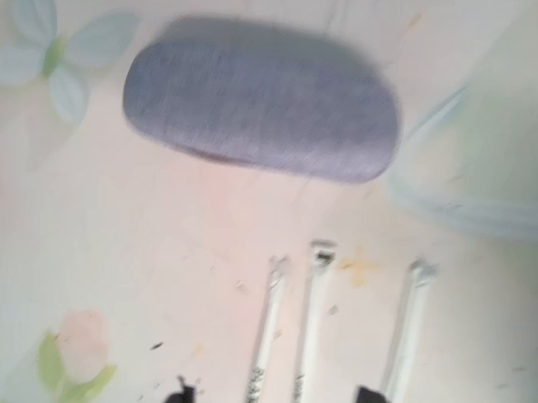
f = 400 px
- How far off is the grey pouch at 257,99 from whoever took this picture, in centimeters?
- 21.7 cm
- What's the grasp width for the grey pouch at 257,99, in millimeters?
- 65 mm
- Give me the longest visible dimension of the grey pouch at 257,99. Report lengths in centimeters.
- 15.9 cm
